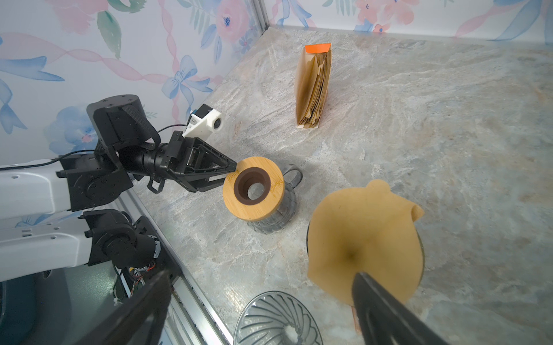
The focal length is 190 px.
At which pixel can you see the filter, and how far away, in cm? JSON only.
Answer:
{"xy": [363, 239], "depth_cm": 20.6}

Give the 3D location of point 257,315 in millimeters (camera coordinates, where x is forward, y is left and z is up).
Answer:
(265, 6, -184)

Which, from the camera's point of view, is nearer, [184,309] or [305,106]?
[184,309]

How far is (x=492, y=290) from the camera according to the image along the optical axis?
0.807 feet

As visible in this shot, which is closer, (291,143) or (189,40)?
(291,143)

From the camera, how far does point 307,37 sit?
24.43 inches

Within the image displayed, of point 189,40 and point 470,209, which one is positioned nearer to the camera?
point 470,209

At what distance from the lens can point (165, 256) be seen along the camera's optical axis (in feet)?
1.383

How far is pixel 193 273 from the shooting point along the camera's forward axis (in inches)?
15.41

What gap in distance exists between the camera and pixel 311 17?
635 mm

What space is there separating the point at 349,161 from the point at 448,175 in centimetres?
15.2

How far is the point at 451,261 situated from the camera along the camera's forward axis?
271mm

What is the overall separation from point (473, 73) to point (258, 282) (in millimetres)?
557

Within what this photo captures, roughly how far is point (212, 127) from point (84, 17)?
1.298 ft

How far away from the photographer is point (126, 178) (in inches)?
12.21

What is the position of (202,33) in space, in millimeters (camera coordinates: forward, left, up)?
(630, 194, 424)

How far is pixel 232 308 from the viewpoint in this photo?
0.339 meters

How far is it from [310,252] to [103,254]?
0.354 metres
